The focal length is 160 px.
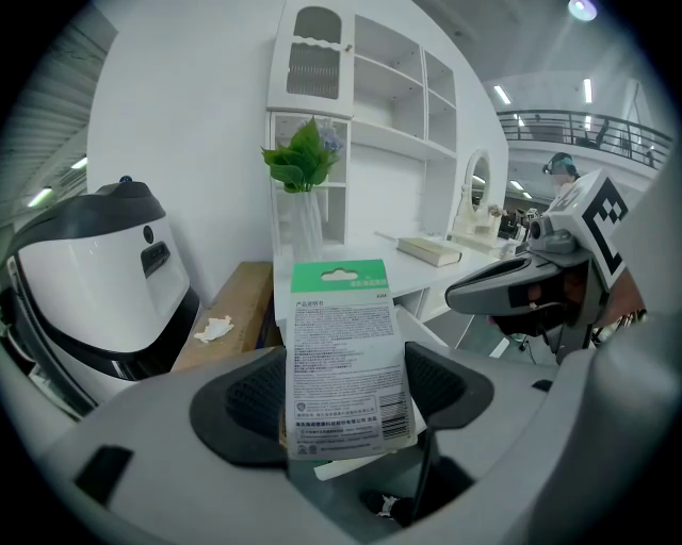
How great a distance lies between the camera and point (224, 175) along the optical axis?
553 millimetres

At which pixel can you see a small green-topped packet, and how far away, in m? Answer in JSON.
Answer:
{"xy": [346, 357], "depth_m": 0.083}

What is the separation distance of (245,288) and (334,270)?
20.23 inches

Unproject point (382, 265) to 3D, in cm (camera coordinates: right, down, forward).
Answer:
(2.7, -0.3, 10.7)

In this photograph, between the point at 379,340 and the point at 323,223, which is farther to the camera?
the point at 323,223

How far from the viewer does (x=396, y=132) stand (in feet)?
1.767

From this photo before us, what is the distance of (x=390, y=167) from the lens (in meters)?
0.852

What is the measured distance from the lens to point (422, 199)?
1.028 metres

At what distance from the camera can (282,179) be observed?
0.946 feet

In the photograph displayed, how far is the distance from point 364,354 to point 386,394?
1.00 inches

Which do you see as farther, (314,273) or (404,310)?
(404,310)

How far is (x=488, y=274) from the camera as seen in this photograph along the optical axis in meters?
0.127

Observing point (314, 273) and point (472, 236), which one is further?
point (472, 236)

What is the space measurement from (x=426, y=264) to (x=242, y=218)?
0.797 meters

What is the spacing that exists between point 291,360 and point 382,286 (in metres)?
0.070

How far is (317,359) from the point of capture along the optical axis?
0.266 feet

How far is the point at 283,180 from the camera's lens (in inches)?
11.53

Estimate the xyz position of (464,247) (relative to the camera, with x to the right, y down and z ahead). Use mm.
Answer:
(674, -126, 762)
